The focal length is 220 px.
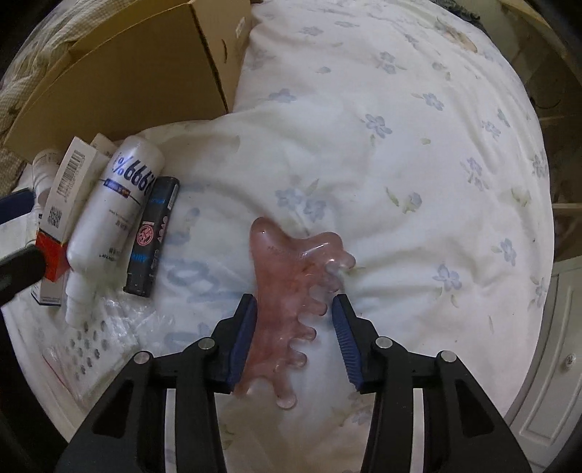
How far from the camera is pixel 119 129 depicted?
0.419 ft

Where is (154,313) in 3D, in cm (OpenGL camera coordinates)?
(-8.2, -4.3, -11.0)

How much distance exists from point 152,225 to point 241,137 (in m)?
0.081

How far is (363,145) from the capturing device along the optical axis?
0.439 feet

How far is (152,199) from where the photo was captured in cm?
12.0

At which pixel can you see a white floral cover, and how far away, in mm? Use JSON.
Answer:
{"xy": [418, 153], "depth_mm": 132}

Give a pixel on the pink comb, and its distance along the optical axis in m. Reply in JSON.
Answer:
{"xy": [287, 291], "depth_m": 0.111}

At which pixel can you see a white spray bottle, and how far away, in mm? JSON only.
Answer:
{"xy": [116, 215], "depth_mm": 102}

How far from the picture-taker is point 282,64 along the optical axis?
153 mm

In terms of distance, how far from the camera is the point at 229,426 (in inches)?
3.66

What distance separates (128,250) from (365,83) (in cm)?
22.2

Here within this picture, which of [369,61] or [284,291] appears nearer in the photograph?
[284,291]

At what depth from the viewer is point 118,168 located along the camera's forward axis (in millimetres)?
101

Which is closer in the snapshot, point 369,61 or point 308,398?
point 308,398

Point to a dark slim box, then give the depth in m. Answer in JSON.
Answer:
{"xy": [153, 237], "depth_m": 0.115}

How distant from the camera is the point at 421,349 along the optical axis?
101mm

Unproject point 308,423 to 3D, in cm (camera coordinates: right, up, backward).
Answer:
(0.9, -10.0, -9.3)

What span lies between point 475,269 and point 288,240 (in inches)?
4.90

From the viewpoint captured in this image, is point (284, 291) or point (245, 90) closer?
point (284, 291)

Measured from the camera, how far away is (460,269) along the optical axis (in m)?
0.111

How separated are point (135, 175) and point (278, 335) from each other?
126 mm
